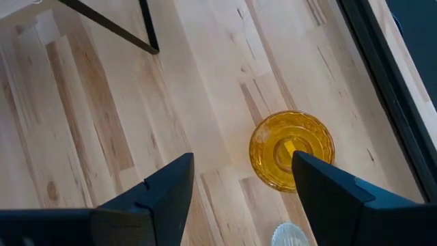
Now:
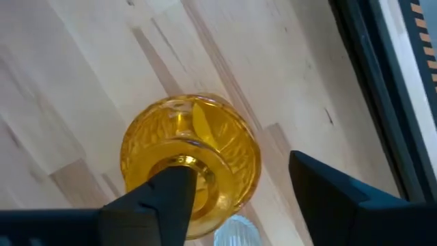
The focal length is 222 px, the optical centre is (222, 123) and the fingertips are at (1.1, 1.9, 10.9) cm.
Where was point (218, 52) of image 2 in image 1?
[292, 101]
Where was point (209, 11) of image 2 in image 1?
[289, 78]
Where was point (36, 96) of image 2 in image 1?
[174, 117]
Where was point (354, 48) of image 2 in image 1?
[388, 108]
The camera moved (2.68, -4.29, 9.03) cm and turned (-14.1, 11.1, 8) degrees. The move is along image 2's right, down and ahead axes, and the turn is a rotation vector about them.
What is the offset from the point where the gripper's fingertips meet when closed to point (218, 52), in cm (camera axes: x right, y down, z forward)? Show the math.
Same point in image 1: (292, 101)
Lens distortion: small
Without the rotation = (292, 101) rotated by (14.1, -11.1, -8) degrees = (242, 38)
Shift in x = 242 − 218 = 24 px
Pixels from centre = 242 − 222 = 20 px
Depth = (focal length × move right − pixels from centre × move ahead) ÷ shift = (222 × 2.68 − 20 × 9.03) ÷ 24 = (594.96 − 180.6) ÷ 24 = 414.36 ÷ 24 = 17.3 cm
Right of the camera = (x − centre x) × depth ÷ focal length = (218 − 222) × 17.3 ÷ 222 = -0.3 cm
Down from the camera = (y − centre y) × depth ÷ focal length = (52 − 123) × 17.3 ÷ 222 = -5.5 cm
Offset = (right, down, depth) − fingertips = (-0.3, -5.5, 17.3) − (1.1, 1.9, 10.9) = (-1.4, -7.4, 6.4) cm
Would the fingertips close on that exact spot? no
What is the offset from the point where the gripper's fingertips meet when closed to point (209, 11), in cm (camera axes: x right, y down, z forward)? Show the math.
Same point in image 1: (289, 78)
Lens distortion: small
Without the rotation = (289, 78) rotated by (14.1, -11.1, -8) degrees = (237, 13)
Shift in x = 237 − 209 = 28 px
Pixels from centre = 237 − 222 = 15 px
Depth = (focal length × move right − pixels from centre × move ahead) ÷ shift = (222 × 2.68 − 15 × 9.03) ÷ 28 = (594.96 − 135.45) ÷ 28 = 459.51 ÷ 28 = 16.4 cm
Right of the camera = (x − centre x) × depth ÷ focal length = (209 − 222) × 16.4 ÷ 222 = -1.0 cm
Down from the camera = (y − centre y) × depth ÷ focal length = (11 − 123) × 16.4 ÷ 222 = -8.3 cm
Offset = (right, down, depth) − fingertips = (-1.0, -8.3, 16.4) − (1.1, 1.9, 10.9) = (-2.1, -10.2, 5.5) cm
Would the fingertips close on that exact spot? no
